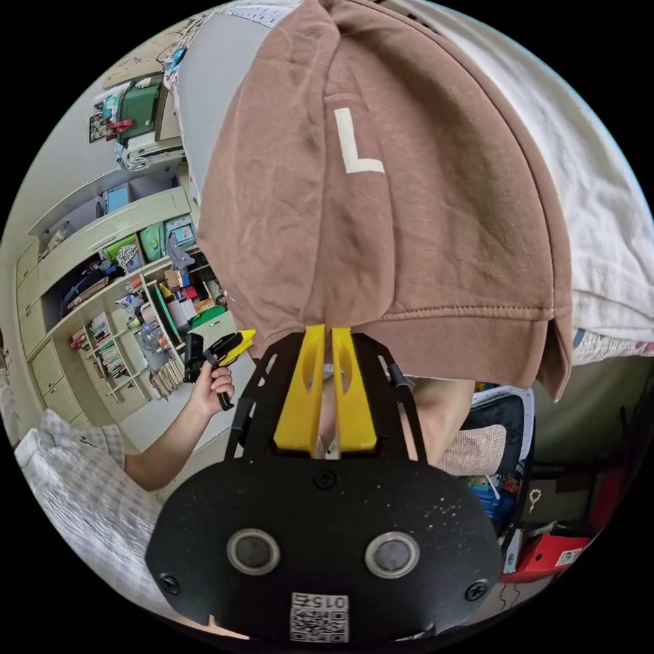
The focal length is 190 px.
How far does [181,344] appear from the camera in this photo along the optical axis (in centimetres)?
229.9

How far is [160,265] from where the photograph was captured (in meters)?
2.007
